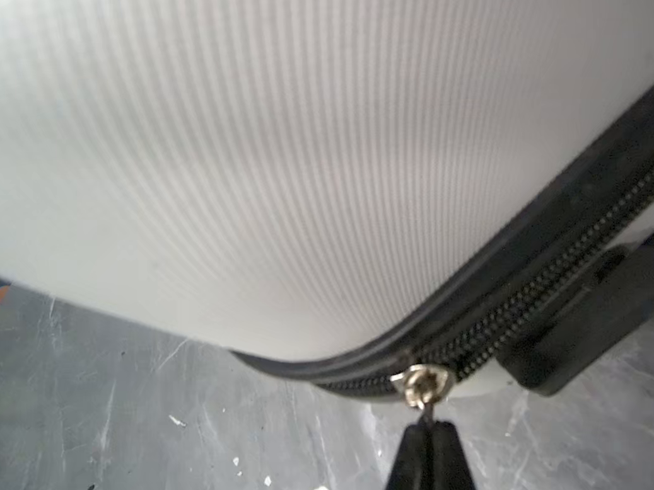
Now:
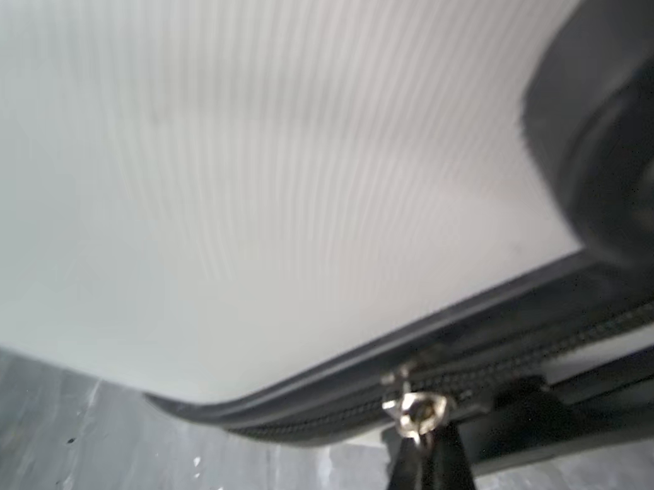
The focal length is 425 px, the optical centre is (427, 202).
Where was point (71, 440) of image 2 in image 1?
[91, 488]
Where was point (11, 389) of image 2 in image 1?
[5, 463]
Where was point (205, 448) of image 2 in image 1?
[242, 446]
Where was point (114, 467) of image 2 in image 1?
out of view
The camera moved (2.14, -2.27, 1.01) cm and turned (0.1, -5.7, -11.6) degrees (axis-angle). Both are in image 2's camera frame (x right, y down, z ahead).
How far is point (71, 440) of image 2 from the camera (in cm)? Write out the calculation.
Match in image 1: (91, 488)
Lens distortion: small, but non-square pixels can throw off triangulation
Depth by eye ≈ 29.8 cm
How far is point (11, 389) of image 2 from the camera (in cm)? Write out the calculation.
Match in image 1: (5, 463)
Lens distortion: small, but non-square pixels can throw off triangulation
Depth by eye ≈ 36.5 cm
